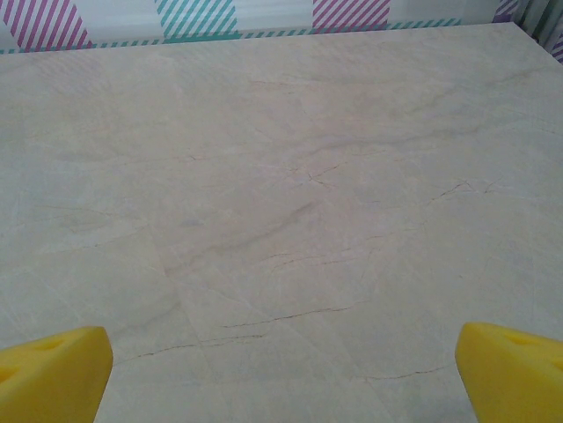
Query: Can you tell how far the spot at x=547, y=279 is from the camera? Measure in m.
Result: 0.175
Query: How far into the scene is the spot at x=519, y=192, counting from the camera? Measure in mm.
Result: 214
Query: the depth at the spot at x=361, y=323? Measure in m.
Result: 0.165
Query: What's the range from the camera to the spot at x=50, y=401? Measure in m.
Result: 0.072
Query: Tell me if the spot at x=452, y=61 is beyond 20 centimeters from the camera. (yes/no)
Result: Yes
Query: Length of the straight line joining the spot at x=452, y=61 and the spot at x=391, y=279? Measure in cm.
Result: 25.1
